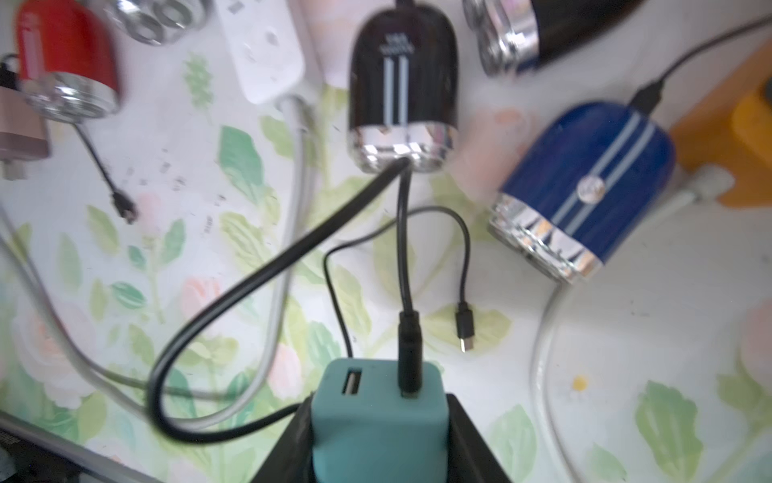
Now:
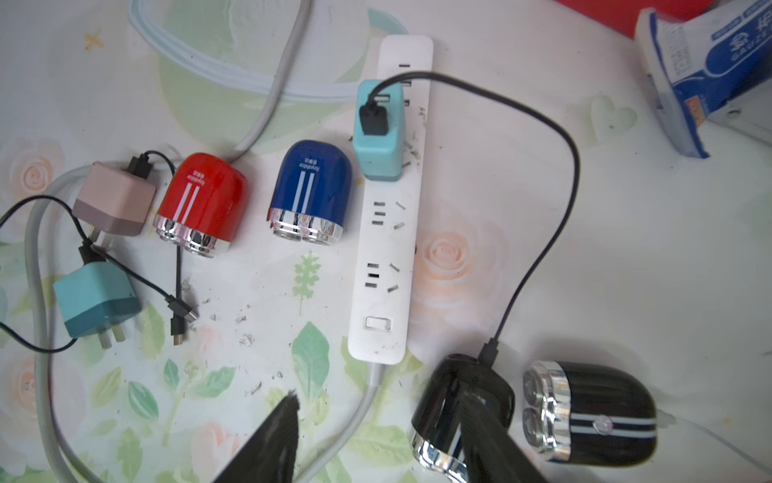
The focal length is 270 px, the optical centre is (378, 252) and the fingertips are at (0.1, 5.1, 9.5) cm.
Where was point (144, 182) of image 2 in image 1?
[14, 92]
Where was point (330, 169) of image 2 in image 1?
out of view
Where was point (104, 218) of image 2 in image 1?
out of view
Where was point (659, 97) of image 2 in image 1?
out of view
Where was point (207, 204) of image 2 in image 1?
[54, 37]
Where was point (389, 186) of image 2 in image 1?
out of view
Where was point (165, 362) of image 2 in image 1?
[127, 250]
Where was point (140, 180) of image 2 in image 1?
[10, 91]
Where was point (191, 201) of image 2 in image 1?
[39, 47]
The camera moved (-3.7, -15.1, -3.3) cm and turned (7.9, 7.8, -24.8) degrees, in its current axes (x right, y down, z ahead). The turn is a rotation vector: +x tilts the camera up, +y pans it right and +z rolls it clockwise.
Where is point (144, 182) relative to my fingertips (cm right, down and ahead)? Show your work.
Same point in image 1: (14, 92)
Lens distortion: small
With the camera's turn undone = (14, 92) rotated by (-7.9, -7.8, 24.8) degrees = (53, -36)
Shift in y = -36 - 182 = -218 px
Pixels from centre = -36 - 252 = -288 px
Depth = (focal length * move down - pixels from centre * move ahead) / shift = (270 * (-15.1) - (-288) * (-3.3)) / (-218) = (-4077 - 950.4) / (-218) = -5027.4 / (-218) = 23.1 cm
Right of the camera: about -20.0 cm
Down from the camera: about -5.6 cm
Offset = (right, down, depth) - fingertips = (-20.0, -5.6, 23.1) - (0.1, 5.1, 9.5) = (-20.1, -10.7, 13.6) cm
Between the fingers? no
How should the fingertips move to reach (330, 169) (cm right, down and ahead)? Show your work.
Same point in image 1: out of view, so can't triangulate
Estimated depth: about 19.6 cm
Right of the camera: about -3.5 cm
Down from the camera: about -5.6 cm
Offset = (right, down, depth) - fingertips = (-3.5, -5.6, 19.6) - (0.1, 5.1, 9.5) = (-3.6, -10.7, 10.1) cm
Between the fingers? no
